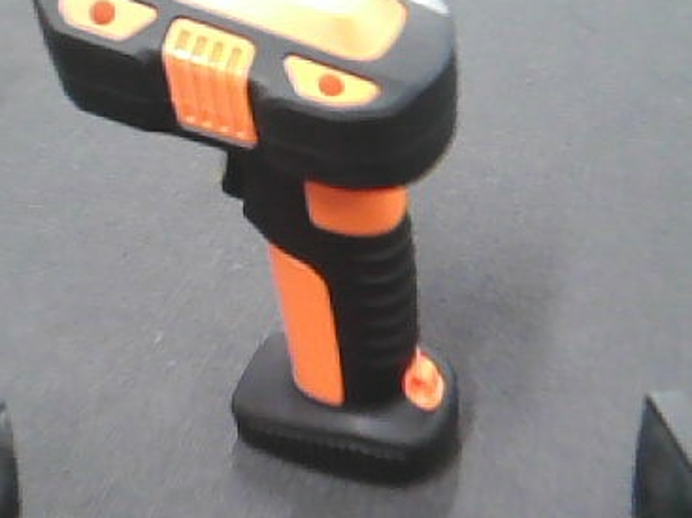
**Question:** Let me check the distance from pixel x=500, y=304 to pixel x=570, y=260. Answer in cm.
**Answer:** 3.8 centimetres.

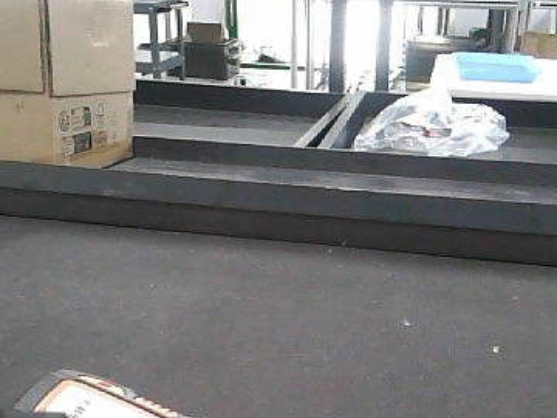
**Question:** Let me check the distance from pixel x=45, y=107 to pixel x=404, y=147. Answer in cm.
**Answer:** 77.8 centimetres.

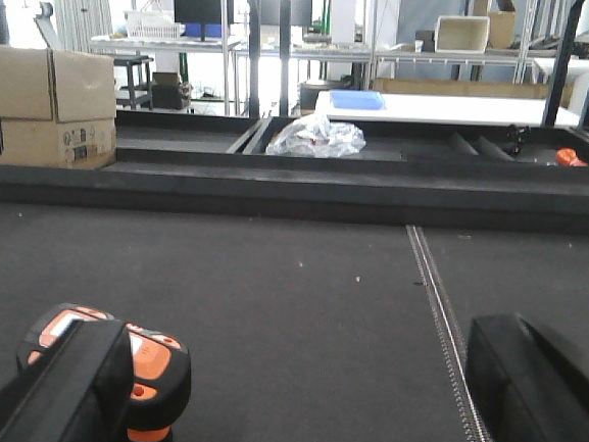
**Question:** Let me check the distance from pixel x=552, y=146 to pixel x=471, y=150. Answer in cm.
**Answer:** 38.8 centimetres.

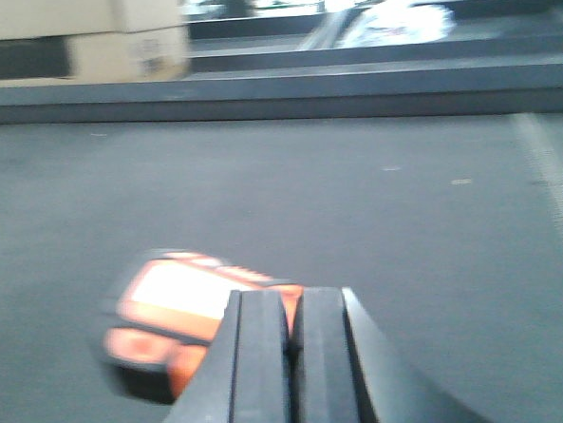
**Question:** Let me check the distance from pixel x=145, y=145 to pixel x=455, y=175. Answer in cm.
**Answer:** 50.7 centimetres.

